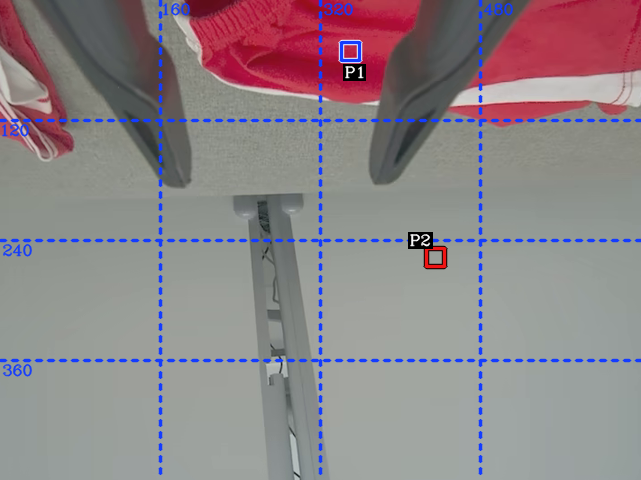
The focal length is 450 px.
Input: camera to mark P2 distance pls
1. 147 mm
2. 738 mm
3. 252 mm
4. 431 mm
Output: 2.
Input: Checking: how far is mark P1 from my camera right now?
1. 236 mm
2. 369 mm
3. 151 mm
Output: 1.
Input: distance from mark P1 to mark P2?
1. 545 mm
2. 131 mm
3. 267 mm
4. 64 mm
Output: 1.
